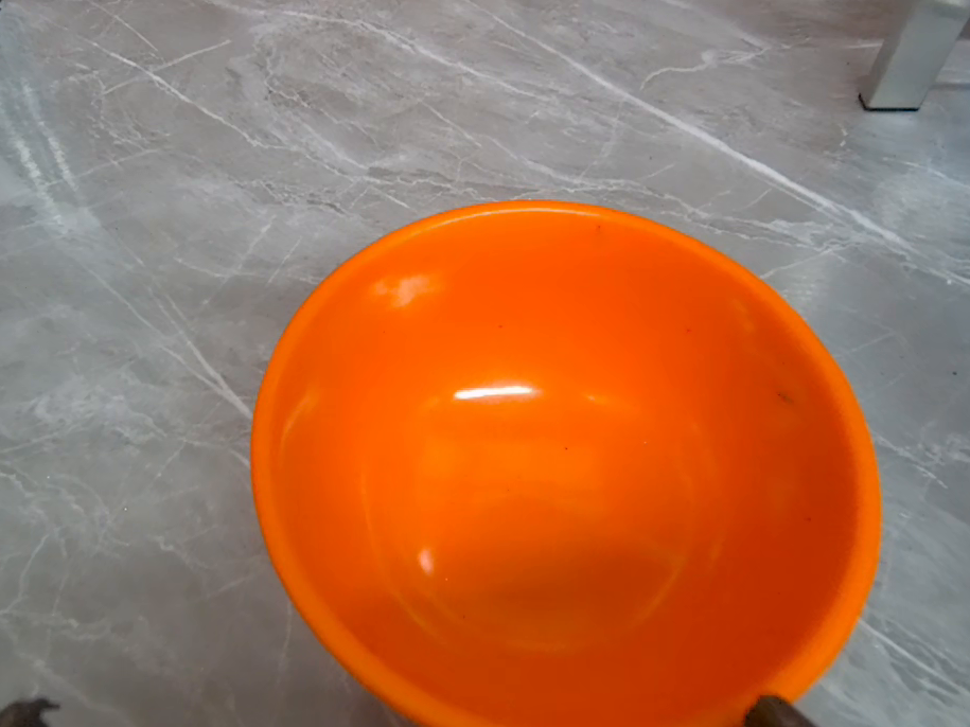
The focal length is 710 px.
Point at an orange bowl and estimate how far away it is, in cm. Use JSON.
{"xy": [560, 481], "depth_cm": 16.1}
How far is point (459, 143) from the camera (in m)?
0.282
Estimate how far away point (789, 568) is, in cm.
12.1
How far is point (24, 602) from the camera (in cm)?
17.5
